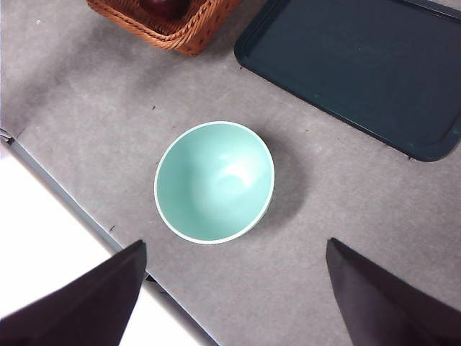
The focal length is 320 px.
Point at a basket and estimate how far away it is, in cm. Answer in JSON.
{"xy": [188, 35], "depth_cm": 35.8}
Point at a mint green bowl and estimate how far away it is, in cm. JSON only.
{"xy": [213, 185], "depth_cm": 35.9}
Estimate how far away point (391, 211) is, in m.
0.31
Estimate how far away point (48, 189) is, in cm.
42.2
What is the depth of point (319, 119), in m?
0.35
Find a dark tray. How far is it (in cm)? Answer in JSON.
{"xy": [377, 63], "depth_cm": 35.2}
